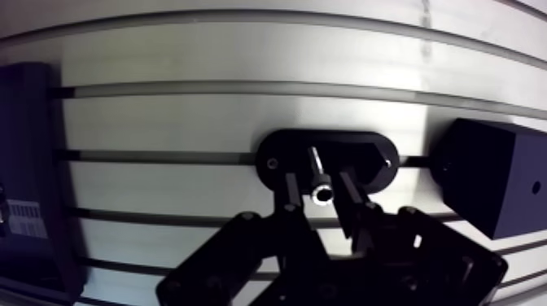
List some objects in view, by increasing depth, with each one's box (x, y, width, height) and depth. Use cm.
dark rectangular device: [431, 119, 116, 119], 16.8 cm
silver metal bolt: [309, 146, 25, 60], 17.5 cm
dark rectangular device: [0, 63, 84, 241], 23.2 cm

